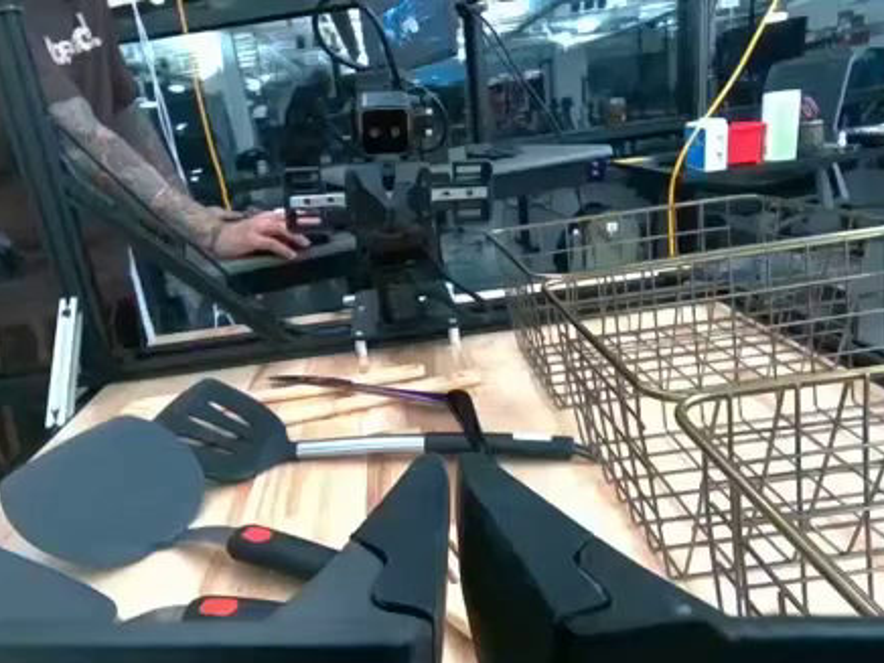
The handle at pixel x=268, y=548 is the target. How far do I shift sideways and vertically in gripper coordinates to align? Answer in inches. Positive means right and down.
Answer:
-3.3, 7.1
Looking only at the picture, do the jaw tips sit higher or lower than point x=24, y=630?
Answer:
higher
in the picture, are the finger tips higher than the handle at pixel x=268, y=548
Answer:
yes
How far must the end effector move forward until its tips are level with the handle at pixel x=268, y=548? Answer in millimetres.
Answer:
226
